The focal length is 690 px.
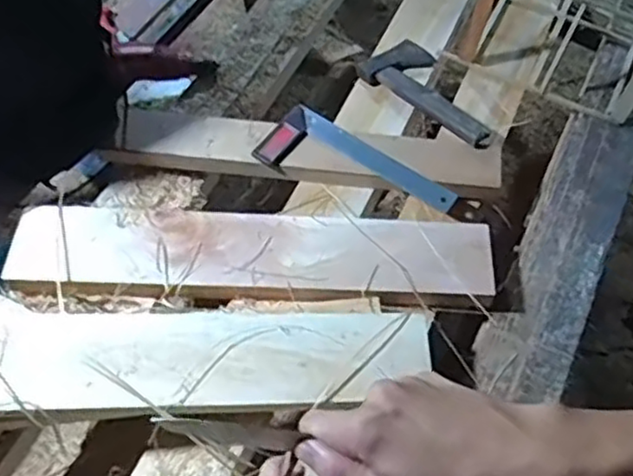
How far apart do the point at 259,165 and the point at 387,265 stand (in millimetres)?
265

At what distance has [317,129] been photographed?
3.633ft

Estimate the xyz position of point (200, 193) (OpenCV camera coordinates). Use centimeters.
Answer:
(-18.8, -7.4, 115.1)

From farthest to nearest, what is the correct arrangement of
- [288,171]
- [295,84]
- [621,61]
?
1. [295,84]
2. [621,61]
3. [288,171]

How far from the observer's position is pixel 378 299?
0.967 meters

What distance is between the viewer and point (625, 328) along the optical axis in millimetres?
1528

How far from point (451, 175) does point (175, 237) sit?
42.7 centimetres

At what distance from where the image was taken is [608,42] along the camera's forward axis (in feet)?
4.041

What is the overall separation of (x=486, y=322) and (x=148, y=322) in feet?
1.541

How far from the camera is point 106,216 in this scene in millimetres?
1037

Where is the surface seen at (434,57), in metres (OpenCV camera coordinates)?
(0.216, -0.330, 1.231)

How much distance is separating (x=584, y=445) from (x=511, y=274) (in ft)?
2.337

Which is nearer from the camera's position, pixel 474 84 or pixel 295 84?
pixel 474 84

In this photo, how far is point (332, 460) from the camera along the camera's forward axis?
378mm

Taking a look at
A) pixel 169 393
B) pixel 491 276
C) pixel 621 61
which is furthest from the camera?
pixel 621 61

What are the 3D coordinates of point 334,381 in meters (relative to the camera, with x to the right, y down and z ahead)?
(0.025, 0.177, 0.873)

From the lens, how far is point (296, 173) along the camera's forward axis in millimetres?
1087

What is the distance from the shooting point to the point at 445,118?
3.602 ft

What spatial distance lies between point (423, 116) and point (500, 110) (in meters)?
0.155

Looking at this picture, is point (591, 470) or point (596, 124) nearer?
point (591, 470)

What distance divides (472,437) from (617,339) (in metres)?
1.310

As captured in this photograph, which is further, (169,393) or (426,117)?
(426,117)

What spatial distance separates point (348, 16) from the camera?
207.2 centimetres
